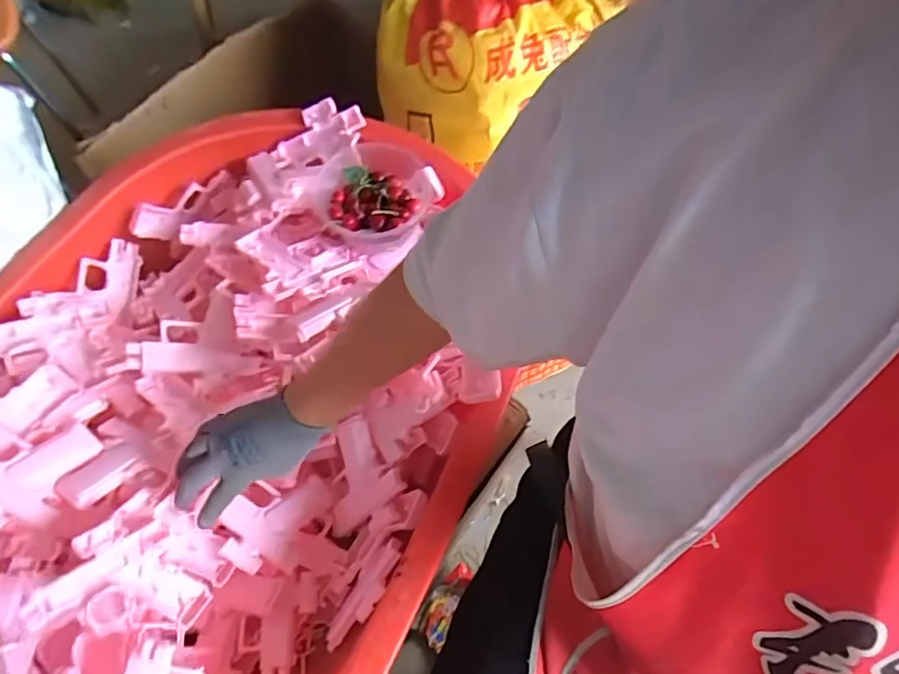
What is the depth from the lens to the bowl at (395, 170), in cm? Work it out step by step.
Edges: (322, 171), (415, 240)
Real size across the line of sight ≈ 14.9 cm
Size in pixels = √((415 − 322)² + (240 − 171)²) = 116 px
Focal length ≈ 540 px
Distance from the camera = focal length × real size ÷ size in pixels = 540 × 14.9 ÷ 116 = 69.4 cm
